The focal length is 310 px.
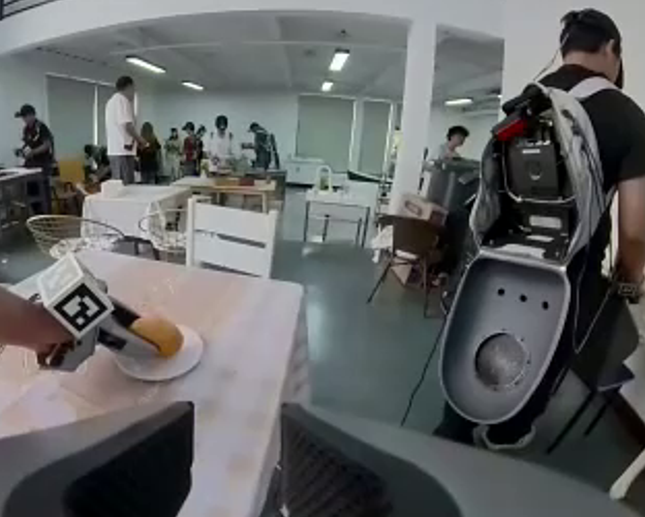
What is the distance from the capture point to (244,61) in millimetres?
4712

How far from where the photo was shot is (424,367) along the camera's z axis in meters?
1.780

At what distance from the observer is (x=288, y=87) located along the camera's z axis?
4.978 metres

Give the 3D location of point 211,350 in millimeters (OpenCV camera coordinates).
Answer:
(-191, 166, 518)

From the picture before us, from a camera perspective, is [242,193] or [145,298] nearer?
[145,298]

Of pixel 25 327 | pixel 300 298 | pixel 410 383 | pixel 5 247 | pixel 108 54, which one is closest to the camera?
pixel 25 327

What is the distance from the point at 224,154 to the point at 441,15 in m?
3.017

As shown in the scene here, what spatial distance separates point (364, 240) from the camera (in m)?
3.798

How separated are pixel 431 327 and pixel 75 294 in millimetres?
2183

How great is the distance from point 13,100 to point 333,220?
5074mm

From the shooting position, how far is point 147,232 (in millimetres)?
1730

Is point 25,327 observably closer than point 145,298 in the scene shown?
Yes

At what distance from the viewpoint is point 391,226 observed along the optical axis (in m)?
2.291

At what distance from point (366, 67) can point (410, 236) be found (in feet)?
14.057

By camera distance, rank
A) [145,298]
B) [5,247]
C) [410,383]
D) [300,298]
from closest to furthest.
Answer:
[145,298] → [300,298] → [410,383] → [5,247]

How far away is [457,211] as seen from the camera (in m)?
2.431

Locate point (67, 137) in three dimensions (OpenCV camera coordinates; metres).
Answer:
(-4.315, -2.168, 4.032)

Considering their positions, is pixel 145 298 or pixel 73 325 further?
pixel 145 298

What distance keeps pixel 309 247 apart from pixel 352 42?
299.2 centimetres

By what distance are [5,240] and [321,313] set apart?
362.5cm

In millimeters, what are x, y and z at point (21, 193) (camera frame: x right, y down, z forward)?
(-3401, -774, 2495)

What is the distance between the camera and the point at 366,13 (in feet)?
8.695

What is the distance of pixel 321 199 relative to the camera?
3.366 metres
